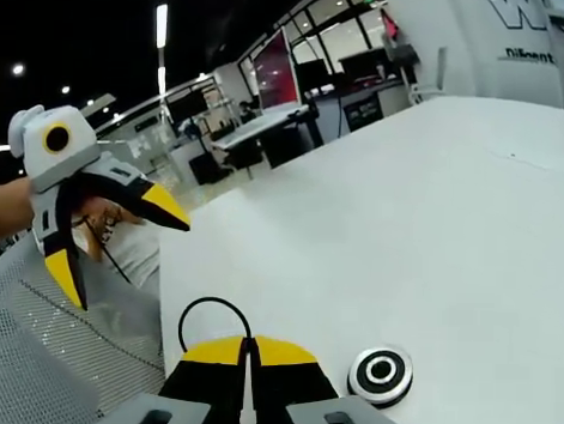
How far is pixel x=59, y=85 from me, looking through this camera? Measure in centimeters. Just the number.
213.0

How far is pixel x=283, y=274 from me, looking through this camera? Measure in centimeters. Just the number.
27.1

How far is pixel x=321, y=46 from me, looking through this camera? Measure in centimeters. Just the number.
327.1

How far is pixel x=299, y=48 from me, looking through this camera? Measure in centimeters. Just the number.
353.5

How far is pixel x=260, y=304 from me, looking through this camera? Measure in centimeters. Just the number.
24.1

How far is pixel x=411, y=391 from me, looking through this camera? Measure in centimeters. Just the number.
11.8

